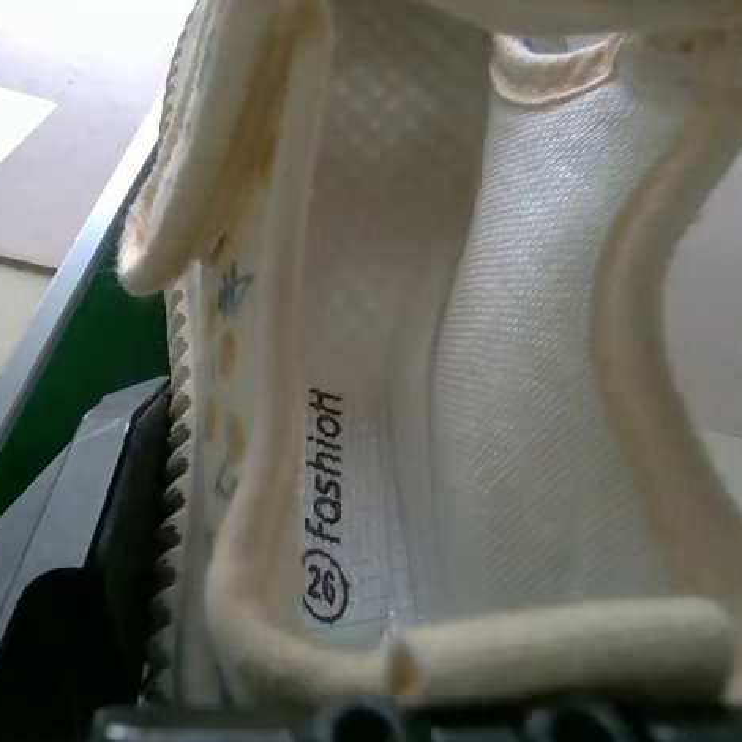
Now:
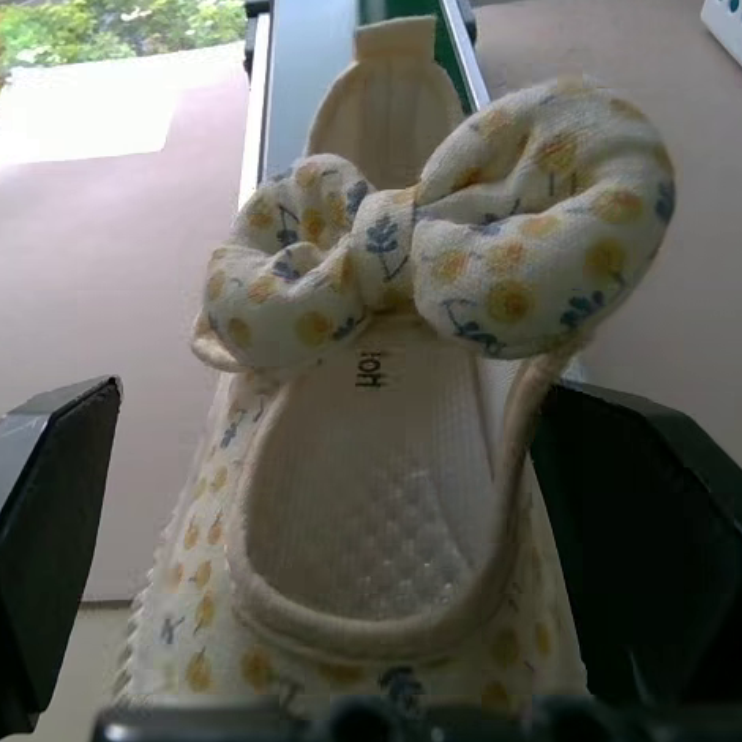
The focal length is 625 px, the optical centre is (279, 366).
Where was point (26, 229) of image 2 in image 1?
out of view
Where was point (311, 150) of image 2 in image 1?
out of view
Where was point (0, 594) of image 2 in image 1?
on the gripper
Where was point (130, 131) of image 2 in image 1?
out of view
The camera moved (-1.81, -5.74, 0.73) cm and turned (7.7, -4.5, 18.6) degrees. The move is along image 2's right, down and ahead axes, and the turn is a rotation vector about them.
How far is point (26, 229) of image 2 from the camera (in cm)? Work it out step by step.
Same point in image 1: out of view, so can't triangulate
Depth by eye ≈ 37.6 cm
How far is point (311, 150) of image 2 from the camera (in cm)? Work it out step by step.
Same point in image 1: out of view, so can't triangulate
Depth by eye ≈ 14.9 cm
